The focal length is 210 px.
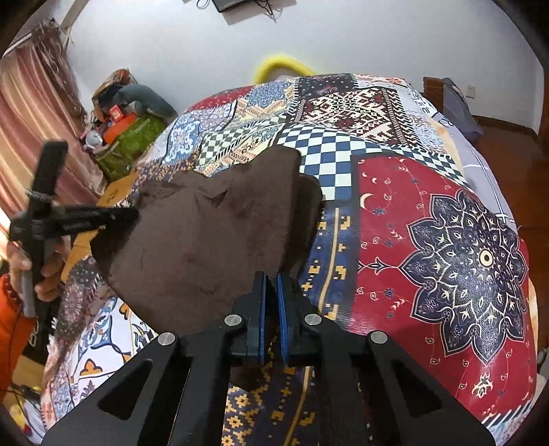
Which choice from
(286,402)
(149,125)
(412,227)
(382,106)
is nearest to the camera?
(286,402)

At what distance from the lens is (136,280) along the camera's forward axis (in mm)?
160

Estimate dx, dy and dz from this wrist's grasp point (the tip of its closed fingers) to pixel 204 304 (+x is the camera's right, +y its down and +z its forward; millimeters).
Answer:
(-43, 15, 2)

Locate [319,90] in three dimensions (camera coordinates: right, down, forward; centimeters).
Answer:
(11.9, -31.3, 40.1)

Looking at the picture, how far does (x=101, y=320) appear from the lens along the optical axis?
0.170 metres

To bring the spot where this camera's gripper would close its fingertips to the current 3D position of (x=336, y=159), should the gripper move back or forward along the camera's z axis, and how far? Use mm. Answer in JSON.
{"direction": "forward", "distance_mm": 54}

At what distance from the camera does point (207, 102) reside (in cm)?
57.9

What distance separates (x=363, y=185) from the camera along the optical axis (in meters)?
0.159

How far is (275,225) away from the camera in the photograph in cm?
13.6

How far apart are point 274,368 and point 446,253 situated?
129 millimetres

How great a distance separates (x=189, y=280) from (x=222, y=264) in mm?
29

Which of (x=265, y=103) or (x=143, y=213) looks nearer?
(x=143, y=213)

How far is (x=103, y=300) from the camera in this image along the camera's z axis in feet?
0.712

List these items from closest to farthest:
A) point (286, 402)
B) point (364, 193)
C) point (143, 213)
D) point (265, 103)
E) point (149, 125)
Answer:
point (286, 402) → point (364, 193) → point (143, 213) → point (265, 103) → point (149, 125)

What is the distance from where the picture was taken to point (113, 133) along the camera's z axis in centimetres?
107.4

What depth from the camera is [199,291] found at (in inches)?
5.39

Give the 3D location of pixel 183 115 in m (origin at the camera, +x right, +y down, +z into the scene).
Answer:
(-0.272, -0.362, 0.578)

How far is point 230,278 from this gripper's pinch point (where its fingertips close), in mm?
25

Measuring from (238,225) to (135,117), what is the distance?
1.614 meters

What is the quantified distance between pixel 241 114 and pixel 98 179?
163.0cm

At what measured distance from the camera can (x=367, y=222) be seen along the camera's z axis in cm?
14.1

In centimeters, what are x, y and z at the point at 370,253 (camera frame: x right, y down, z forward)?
(6.7, 1.6, 12.6)

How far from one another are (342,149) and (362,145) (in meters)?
0.020

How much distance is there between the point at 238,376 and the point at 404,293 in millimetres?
106

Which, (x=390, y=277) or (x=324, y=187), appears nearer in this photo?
(x=390, y=277)

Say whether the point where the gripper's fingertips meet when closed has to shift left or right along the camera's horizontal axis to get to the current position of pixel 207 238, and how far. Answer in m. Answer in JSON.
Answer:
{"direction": "left", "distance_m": 0.046}

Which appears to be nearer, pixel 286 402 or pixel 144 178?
pixel 286 402
